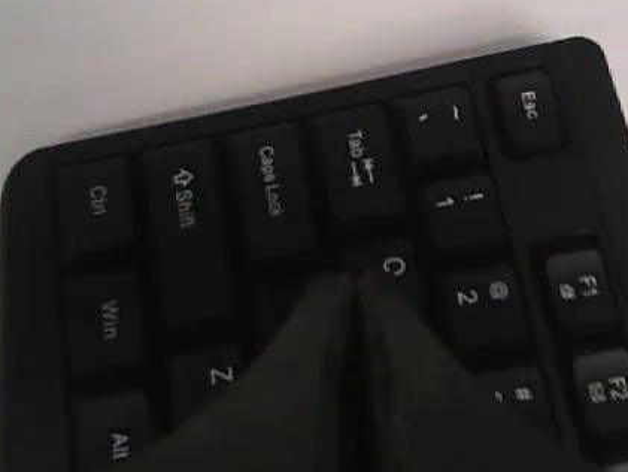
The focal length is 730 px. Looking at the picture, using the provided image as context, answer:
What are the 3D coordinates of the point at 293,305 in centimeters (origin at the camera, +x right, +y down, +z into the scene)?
(-0.4, 1.4, 15.2)

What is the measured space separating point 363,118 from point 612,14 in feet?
0.238

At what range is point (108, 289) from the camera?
15.8 centimetres

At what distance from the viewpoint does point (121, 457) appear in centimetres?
15.1

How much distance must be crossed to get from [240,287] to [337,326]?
6.0cm

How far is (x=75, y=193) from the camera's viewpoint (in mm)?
164

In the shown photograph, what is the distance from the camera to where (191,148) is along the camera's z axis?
16.2 centimetres

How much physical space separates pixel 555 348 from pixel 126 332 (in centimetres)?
8.6

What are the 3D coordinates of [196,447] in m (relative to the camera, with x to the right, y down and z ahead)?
(-0.010, 0.019, 0.069)

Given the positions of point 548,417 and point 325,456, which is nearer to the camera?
point 325,456

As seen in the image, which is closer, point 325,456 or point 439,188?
point 325,456

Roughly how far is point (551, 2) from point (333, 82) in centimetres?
5.9

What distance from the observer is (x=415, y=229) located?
15.2cm

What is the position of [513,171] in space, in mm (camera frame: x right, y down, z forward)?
(42, -14, 153)

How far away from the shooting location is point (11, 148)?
184 millimetres

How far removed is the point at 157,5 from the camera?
188 millimetres

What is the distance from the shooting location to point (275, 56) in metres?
0.183

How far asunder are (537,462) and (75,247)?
12.1cm

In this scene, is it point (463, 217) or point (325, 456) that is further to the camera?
point (463, 217)

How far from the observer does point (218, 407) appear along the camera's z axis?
7.9 cm

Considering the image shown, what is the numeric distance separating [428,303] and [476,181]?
2.7 centimetres
